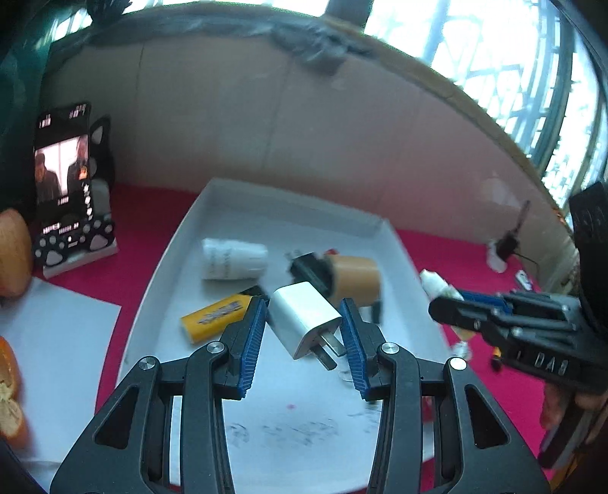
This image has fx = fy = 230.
How far is the spot at pixel 285,184 from where the picture was taken, in centimetres?
Roughly 32.8 cm from the viewpoint.

quick check: the white tray at 160,281 or the white plug charger at 306,318 closer to cam?
That's the white plug charger.

From the camera, how far is the spot at pixel 450,316, in centimetres?
Looks like 12.6 cm.

